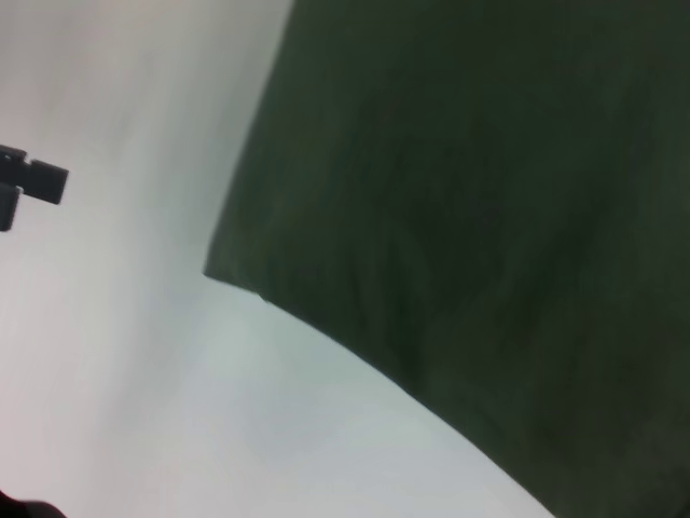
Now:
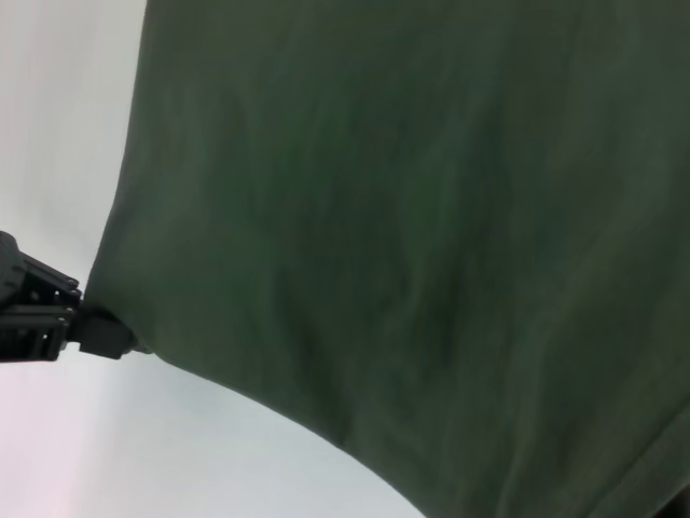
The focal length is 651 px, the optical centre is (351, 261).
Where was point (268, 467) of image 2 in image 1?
[353, 421]
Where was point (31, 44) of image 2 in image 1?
[146, 17]
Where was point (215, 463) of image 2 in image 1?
[303, 412]
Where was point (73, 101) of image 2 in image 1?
[187, 77]
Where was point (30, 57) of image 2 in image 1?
[145, 30]
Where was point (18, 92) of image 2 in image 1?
[132, 61]
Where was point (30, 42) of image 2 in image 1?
[145, 15]
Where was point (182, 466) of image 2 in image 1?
[273, 412]
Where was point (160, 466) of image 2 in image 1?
[251, 411]
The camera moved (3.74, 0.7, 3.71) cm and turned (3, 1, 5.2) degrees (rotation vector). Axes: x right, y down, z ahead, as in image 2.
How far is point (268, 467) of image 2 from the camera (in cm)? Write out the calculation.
Same point in image 1: (353, 421)
Lens distortion: small
With the camera's turn undone = (353, 421) rotated by (-3, -1, -5.2) degrees = (358, 457)
Parallax in x = 358 - 268 = 90 px
Pixels from centre = 358 - 351 = 7 px
Depth = (focal length · move right - pixels from centre · move ahead) / parallax = (651 · 3.74 - 7 · 3.71) / 90 = (2434.74 - 25.97) / 90 = 2408.77 / 90 = 26.8 cm
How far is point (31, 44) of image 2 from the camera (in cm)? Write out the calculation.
Same point in image 1: (146, 17)
Lens distortion: small
With the camera's turn undone = (146, 17) rotated by (-3, -1, -5.2) degrees = (118, 74)
Parallax in x = 118 - 31 = 87 px
Pixels from centre = 118 - 351 = -233 px
Depth = (focal length · move right - pixels from centre · move ahead) / parallax = (651 · 3.74 - (-233) · 3.71) / 87 = (2434.74 - (-864.43)) / 87 = 3299.17 / 87 = 37.9 cm
